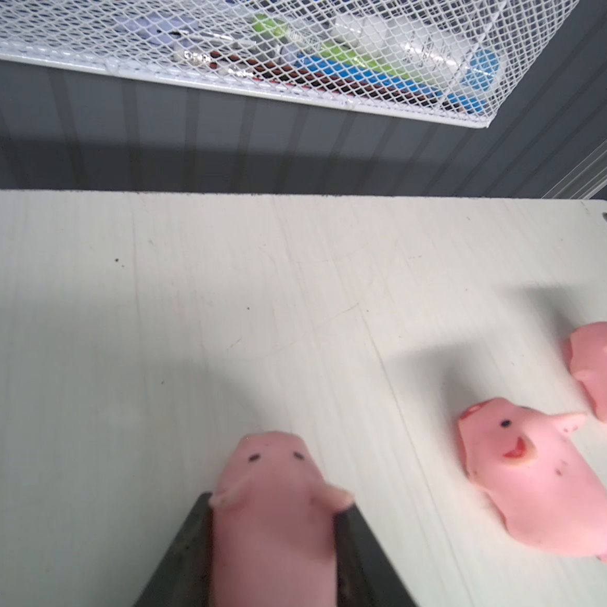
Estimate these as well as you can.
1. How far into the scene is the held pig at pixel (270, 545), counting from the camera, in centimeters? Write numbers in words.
Eight centimetres
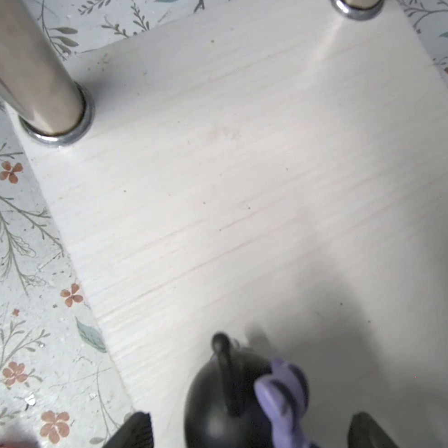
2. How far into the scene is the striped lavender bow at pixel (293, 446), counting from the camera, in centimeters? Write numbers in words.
Seven centimetres
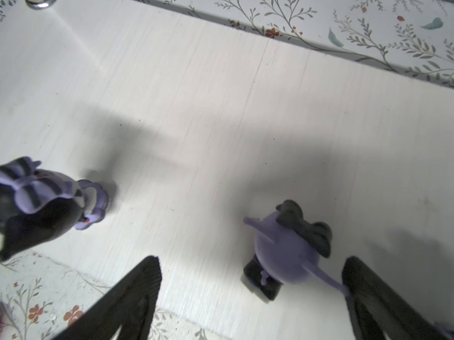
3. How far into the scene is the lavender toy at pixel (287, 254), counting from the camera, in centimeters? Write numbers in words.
Ten centimetres
